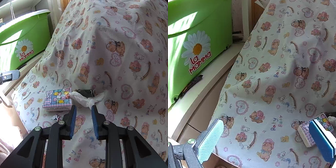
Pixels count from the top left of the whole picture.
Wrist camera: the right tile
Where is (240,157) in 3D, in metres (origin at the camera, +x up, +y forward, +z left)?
(-0.147, 0.166, 0.028)

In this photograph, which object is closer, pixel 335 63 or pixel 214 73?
pixel 335 63

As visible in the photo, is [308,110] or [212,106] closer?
[308,110]

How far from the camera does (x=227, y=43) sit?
399 mm

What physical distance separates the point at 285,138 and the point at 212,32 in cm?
37.0

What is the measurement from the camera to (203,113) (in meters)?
0.30

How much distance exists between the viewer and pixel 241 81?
0.26 m

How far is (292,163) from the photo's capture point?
14.6 centimetres

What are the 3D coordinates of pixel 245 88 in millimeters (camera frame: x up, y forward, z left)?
(-10, 243, 17)

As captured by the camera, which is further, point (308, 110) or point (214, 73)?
point (214, 73)

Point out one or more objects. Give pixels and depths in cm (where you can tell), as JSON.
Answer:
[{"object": "tissue pack", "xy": [306, 133], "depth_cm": 16.1}, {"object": "green tub", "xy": [174, 45]}]

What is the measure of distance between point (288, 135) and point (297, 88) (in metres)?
0.11

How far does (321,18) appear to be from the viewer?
17.2 centimetres

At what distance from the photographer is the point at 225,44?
393mm

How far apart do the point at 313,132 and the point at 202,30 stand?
1.124 feet

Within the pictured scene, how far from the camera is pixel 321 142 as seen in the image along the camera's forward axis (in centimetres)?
6.5

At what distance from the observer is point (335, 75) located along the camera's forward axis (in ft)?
0.55

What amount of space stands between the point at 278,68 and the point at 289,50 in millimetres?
50
